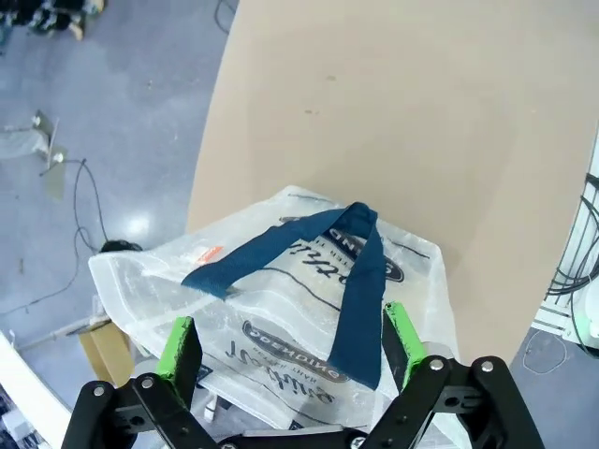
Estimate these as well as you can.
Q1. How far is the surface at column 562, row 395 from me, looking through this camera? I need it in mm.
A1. Around 1141 mm.

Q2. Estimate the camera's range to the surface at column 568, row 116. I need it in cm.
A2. The surface at column 568, row 116 sits about 35.1 cm away.

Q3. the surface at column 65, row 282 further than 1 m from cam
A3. yes

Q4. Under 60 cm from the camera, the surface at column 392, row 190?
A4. yes

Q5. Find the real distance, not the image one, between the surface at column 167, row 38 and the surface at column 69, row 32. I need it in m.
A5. roughly 1.105 m

